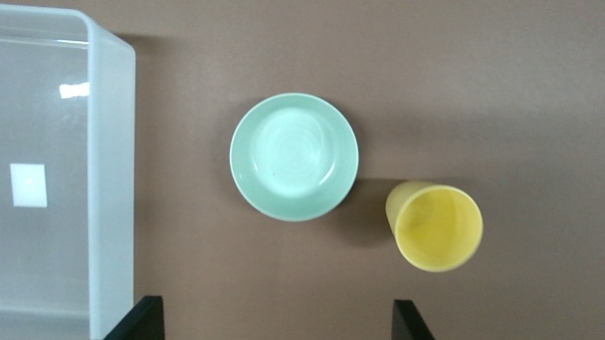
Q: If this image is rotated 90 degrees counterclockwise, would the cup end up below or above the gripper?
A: above
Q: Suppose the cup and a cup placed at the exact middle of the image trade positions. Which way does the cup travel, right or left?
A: right
